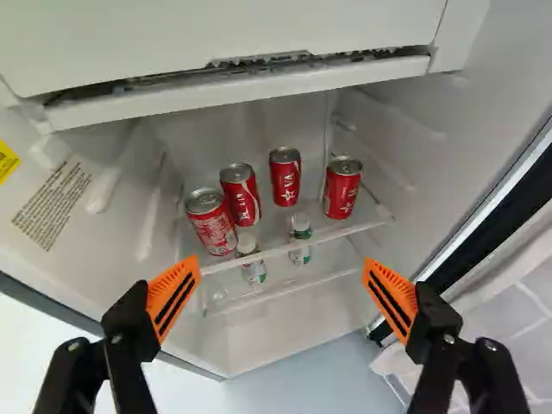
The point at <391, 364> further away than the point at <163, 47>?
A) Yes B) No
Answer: A
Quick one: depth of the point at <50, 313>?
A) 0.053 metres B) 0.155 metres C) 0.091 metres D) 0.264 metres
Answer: B
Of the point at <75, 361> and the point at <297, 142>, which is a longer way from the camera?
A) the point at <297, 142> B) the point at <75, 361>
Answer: A
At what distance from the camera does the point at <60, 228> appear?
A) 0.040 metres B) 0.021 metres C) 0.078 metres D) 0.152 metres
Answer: D
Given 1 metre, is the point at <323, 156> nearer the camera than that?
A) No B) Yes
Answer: B
